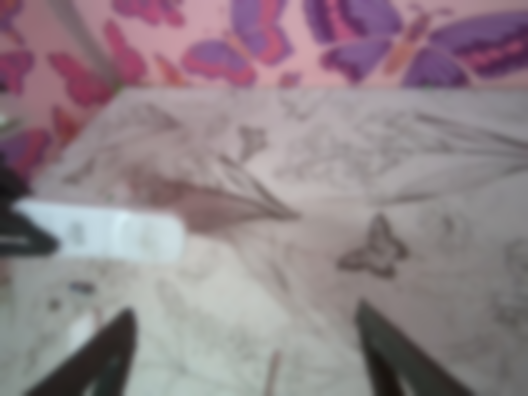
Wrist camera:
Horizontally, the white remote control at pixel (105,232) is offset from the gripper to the left.
